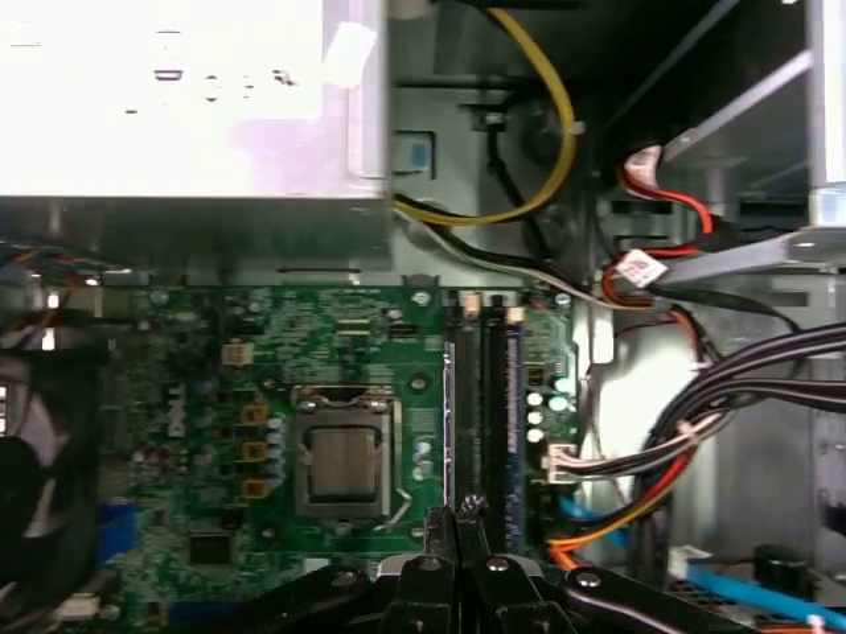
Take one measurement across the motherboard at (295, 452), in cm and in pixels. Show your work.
Actual size ≈ 22.5 cm
Edge pixels: (126, 460), (575, 439)
Size in the image = √((575 − 126)² + (460 − 439)²) = 449 px
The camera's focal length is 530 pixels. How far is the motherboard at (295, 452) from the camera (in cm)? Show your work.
Depth = focal length × actual size ÷ size in the image = 530 × 22.5 ÷ 449 = 26.6 cm
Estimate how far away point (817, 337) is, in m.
0.191
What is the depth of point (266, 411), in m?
0.262
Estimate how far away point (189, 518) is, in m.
0.261
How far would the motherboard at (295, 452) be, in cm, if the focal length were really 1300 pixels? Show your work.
Depth = focal length × actual size ÷ size in the image = 1300 × 22.5 ÷ 449 = 65.1 cm
